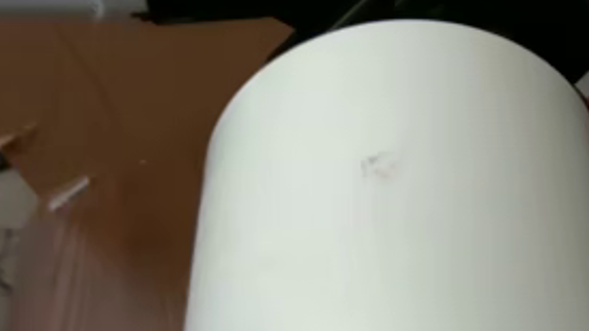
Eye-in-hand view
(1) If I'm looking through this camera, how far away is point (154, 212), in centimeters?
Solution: 85.5 cm
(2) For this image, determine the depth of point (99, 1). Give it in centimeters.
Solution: 24.9 cm
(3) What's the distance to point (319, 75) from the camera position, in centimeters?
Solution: 10.1 cm
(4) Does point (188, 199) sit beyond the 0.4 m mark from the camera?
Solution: Yes
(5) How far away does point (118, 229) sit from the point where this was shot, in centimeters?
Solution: 85.9 cm
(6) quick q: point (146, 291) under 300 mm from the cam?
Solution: No
